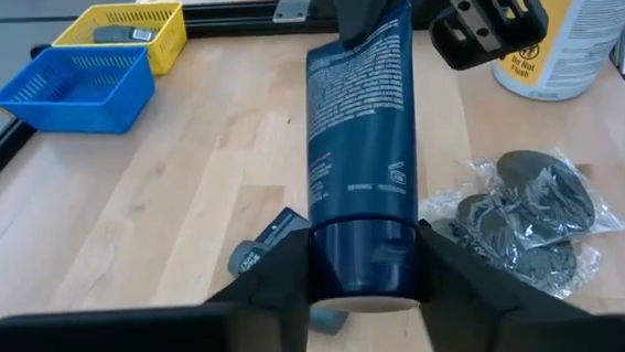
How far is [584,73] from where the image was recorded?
35.5 centimetres

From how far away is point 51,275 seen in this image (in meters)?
0.335

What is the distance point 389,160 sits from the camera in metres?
0.097

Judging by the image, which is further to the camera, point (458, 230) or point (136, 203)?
point (136, 203)

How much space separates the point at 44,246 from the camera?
1.169ft

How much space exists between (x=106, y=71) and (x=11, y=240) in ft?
0.803

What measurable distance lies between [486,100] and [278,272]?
398 millimetres

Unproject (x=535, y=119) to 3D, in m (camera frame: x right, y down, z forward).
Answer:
(0.241, -0.061, 0.372)

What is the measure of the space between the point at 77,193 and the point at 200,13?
1.122 feet

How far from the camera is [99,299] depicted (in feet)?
1.027

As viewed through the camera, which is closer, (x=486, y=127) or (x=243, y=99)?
(x=486, y=127)

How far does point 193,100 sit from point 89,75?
168 mm

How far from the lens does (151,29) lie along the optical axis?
1.811ft

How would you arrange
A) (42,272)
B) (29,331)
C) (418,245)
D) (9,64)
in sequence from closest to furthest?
(29,331) < (418,245) < (42,272) < (9,64)

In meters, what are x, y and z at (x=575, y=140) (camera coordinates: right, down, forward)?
(0.267, -0.036, 0.347)

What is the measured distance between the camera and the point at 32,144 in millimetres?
457

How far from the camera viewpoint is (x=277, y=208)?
1.140ft

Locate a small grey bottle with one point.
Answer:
(262, 247)
